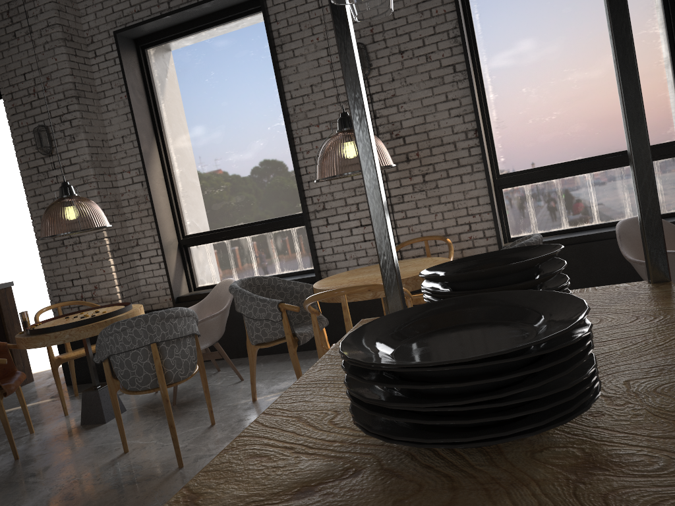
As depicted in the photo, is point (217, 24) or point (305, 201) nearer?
point (305, 201)

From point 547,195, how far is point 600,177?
430 mm

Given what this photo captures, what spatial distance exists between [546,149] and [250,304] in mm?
2809

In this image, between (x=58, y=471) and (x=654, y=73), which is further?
(x=654, y=73)

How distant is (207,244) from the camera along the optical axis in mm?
6054

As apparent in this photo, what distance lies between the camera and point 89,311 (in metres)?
4.84

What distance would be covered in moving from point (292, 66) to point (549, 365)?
494 cm

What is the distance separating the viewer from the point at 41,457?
400 cm

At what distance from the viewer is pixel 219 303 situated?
512 cm

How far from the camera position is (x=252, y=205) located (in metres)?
5.83

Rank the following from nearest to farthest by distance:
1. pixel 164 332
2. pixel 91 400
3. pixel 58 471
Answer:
pixel 164 332 < pixel 58 471 < pixel 91 400

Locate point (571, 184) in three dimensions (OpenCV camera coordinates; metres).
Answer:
(1.95, -0.47, 4.89)

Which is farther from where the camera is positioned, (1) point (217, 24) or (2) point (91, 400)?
(1) point (217, 24)

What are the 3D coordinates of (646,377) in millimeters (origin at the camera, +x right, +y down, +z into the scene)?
(399, 177, 754)

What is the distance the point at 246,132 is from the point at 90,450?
3.17 meters

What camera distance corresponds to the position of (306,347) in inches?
216

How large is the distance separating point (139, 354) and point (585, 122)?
151 inches

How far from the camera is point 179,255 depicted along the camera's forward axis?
603 cm

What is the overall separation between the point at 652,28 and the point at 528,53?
929 millimetres

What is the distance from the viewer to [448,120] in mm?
4836

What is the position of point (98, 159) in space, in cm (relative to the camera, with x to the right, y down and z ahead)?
(-234, -80, 573)

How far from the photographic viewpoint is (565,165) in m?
4.84

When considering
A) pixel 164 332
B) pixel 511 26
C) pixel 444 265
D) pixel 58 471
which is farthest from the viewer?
pixel 511 26
